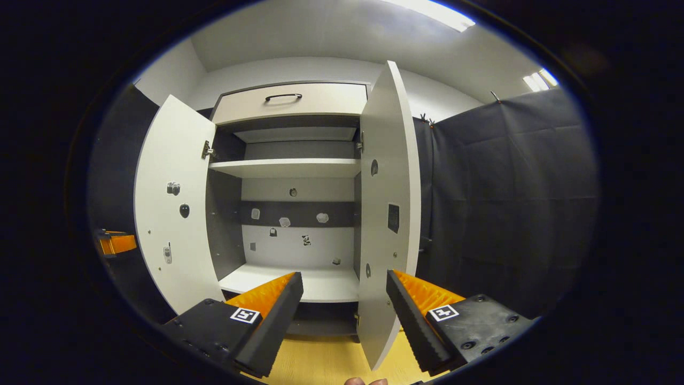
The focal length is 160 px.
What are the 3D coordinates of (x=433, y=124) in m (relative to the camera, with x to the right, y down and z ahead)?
(0.587, -0.591, 0.780)

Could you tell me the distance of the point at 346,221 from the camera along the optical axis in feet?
2.077

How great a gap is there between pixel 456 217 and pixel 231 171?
1.025 m

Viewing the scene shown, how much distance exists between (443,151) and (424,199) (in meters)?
0.358

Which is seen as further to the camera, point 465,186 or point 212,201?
point 465,186

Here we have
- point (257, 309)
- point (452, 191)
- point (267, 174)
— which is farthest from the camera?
point (452, 191)

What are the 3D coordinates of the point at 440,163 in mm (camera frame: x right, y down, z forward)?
(567, -277, 778)

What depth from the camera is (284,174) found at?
0.522 meters

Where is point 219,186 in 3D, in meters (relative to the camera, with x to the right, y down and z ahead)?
(-0.412, -0.072, 0.413)

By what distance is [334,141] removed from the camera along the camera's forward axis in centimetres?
60.3

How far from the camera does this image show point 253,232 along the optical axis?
0.582 m

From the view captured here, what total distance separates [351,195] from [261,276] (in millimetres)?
499

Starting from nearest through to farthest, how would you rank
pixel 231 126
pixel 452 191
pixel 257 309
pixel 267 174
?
pixel 257 309 → pixel 231 126 → pixel 267 174 → pixel 452 191

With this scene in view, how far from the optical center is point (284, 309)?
0.259 ft

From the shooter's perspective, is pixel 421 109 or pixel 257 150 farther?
pixel 421 109

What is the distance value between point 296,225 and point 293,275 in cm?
49.7

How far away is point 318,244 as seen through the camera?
0.625 meters

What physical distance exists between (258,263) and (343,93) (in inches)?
30.73

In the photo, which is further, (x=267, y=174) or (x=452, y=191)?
(x=452, y=191)

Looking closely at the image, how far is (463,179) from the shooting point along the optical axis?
64.7 centimetres

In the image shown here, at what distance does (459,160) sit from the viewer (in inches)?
25.87

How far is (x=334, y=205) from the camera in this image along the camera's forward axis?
24.53 inches

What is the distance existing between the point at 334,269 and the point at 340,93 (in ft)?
2.339
